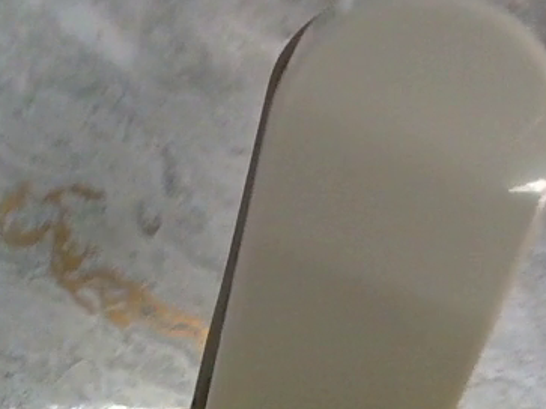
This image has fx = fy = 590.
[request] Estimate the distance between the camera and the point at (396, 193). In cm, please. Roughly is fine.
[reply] 4 cm
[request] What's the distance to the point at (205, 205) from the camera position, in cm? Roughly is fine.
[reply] 13 cm
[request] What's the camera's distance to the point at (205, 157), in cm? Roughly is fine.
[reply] 13 cm
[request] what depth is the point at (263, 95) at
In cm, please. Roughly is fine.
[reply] 13 cm
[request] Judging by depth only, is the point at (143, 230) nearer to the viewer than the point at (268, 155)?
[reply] no
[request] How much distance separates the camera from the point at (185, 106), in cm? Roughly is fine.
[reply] 12 cm
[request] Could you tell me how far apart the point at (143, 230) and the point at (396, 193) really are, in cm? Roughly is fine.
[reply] 9 cm
